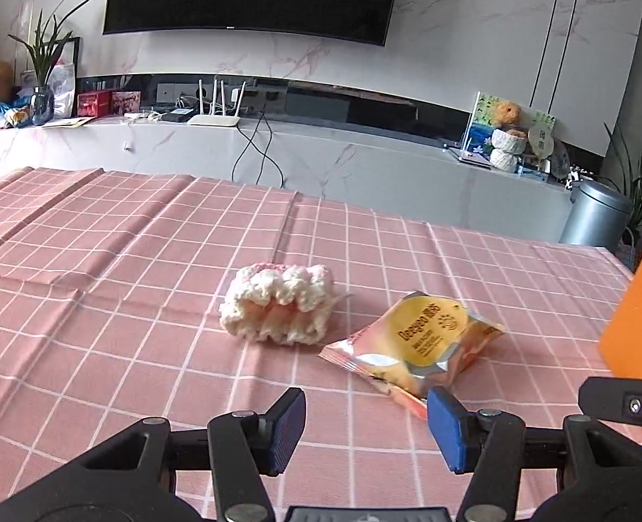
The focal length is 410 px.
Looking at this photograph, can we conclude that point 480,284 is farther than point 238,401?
Yes

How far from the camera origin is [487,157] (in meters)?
1.601

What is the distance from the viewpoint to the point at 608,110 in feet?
4.801

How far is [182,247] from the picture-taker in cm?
40.3

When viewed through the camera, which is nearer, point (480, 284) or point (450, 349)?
point (450, 349)

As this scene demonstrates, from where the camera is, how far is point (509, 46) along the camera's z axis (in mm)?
1406

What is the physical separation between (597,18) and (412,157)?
1150 millimetres

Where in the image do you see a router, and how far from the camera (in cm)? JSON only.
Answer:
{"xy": [213, 117], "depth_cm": 149.6}

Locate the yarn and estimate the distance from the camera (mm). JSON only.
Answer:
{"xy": [278, 309], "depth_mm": 278}

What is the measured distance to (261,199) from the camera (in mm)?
541

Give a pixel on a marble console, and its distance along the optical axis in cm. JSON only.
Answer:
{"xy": [310, 153], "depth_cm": 144.6}

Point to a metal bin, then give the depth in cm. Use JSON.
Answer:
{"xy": [597, 213], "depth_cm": 126.9}

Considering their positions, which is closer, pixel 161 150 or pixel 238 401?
pixel 238 401

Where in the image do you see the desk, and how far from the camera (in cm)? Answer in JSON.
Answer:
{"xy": [92, 274], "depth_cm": 33.8}

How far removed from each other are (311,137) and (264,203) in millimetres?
965

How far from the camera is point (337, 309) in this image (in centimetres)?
34.1

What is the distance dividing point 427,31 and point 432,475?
1.647m

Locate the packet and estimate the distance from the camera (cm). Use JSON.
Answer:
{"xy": [420, 345], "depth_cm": 26.2}

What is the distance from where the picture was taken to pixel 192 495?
17.7cm

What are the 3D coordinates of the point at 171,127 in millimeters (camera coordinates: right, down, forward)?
(-569, -508, 1407)

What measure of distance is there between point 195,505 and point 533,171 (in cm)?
171.3

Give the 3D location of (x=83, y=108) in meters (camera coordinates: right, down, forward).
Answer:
(-1.090, -0.710, 1.531)

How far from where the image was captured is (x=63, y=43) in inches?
53.73
